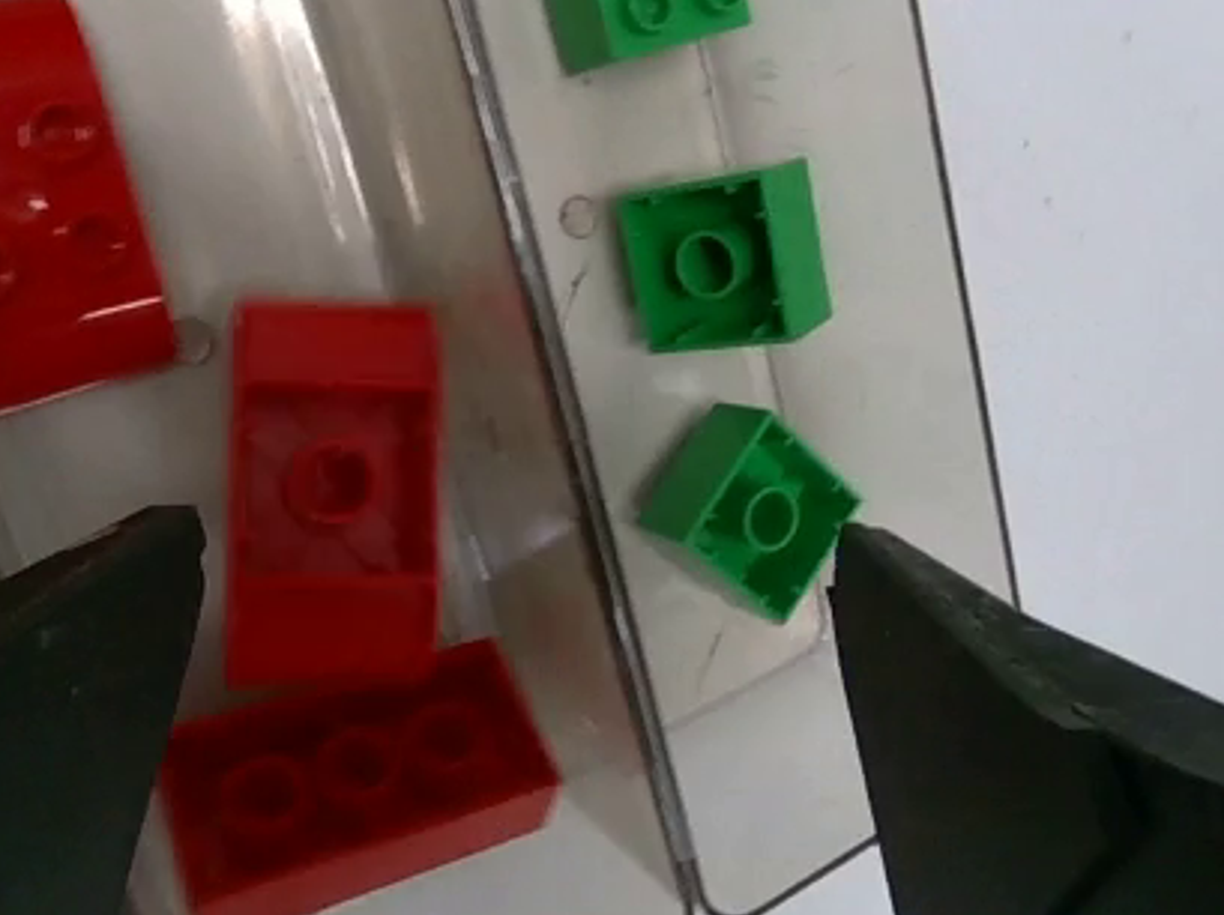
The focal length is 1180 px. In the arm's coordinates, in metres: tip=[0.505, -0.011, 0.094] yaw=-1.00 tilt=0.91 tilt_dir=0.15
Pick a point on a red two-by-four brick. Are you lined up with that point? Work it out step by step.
Red two-by-four brick: at (339, 402)
Spot straight below the gripper: (391, 497)
Gap right in the image ≈ -0.008 m
Gap up in the image ≈ 0.016 m
Image right, in the arm's axes = (cos(yaw), sin(yaw)) = (cos(-1.00), sin(-1.00)) = (0.540, -0.841)
Image up, in the arm's axes = (-sin(yaw), cos(yaw)) = (0.841, 0.540)
Move = gap right * image right + gap up * image up = -0.008 * (0.540, -0.841) + 0.016 * (0.841, 0.540) = (0.009, 0.015) m
New position = tip + move = (0.505, -0.011) + (0.009, 0.015) = (0.514, 0.004) m
Length of the move = sqrt(0.009^2 + 0.015^2) = 0.017 m
Lined up (within 0.02 m)? 0.017 < 0.02, so yes
